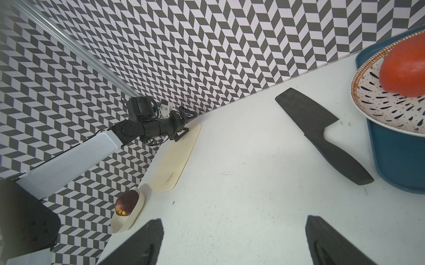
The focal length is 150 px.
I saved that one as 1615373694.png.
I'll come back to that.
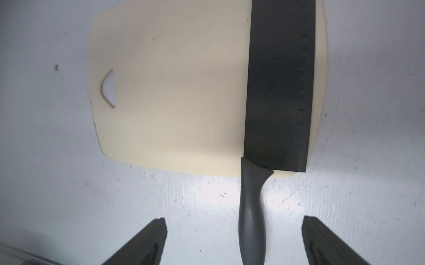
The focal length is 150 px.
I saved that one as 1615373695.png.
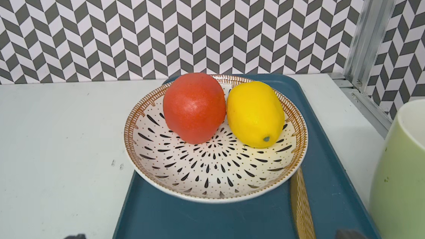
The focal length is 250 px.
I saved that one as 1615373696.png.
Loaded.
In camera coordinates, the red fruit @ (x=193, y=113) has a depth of 10 in.
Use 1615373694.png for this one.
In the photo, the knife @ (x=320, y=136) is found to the right of the gripper.
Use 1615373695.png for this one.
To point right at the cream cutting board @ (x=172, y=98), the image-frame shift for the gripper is up.
